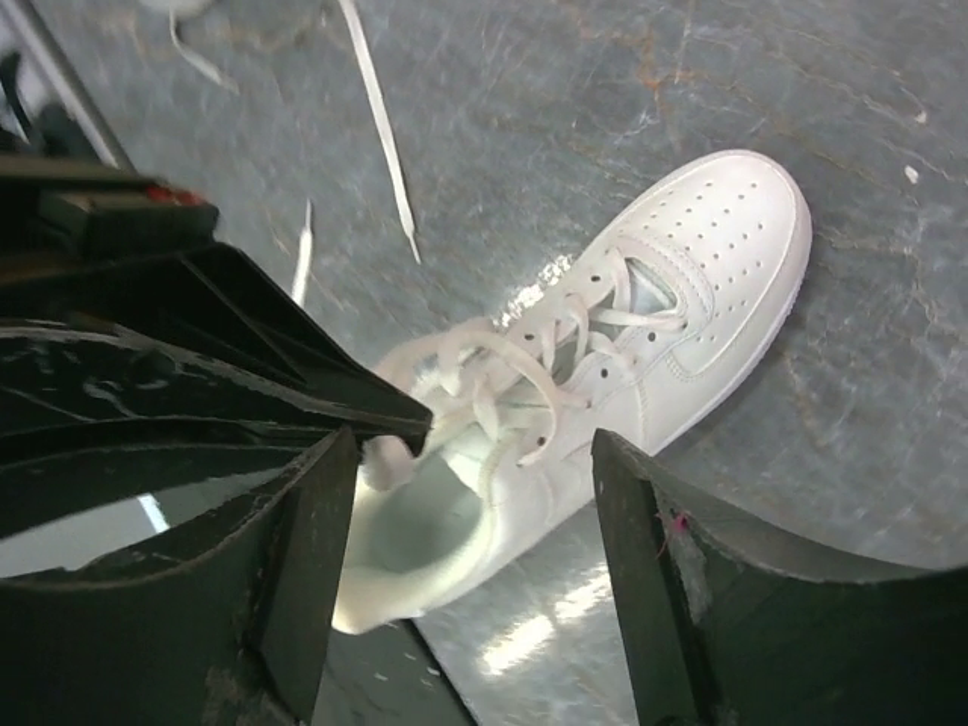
Is the shoe at pixel (663, 316) within a radius of 20 centimetres around the gripper fingertips? True or false? -> True
